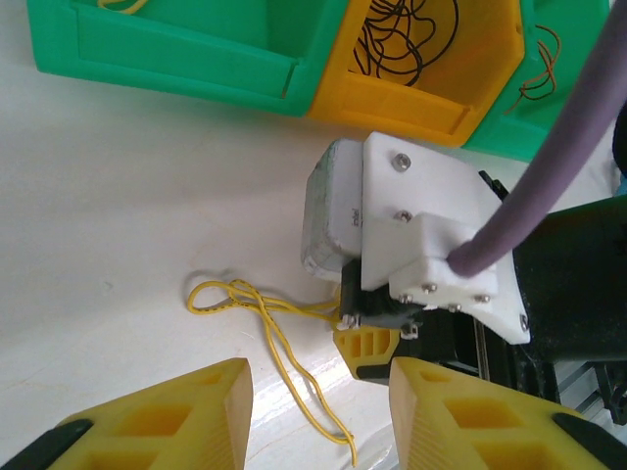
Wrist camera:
### find the forward offset of the yellow plastic bin @ (x=441, y=110) from the fingertips along the gripper's axis
Give it in inches. Answer in a sentence.
That'd be 7.0 in.

### Calculate the end-effector-frame translation, excluding approach, that aligns the gripper with the green bin @ (x=247, y=53). Give it in inches. Tell me briefly.
1.3 in to the left and 2.8 in up, roughly.

### What horizontal-and-vertical displacement aligns the gripper with the yellow plastic bin @ (x=441, y=110)? Give it in inches. Answer in a sentence.
Translate 3.0 in to the right and 1.5 in up.

### Along the approach direction, how far is the green bin @ (x=247, y=53) past the fingertips? Give it in inches. Tell me briefly.
4.9 in ahead.

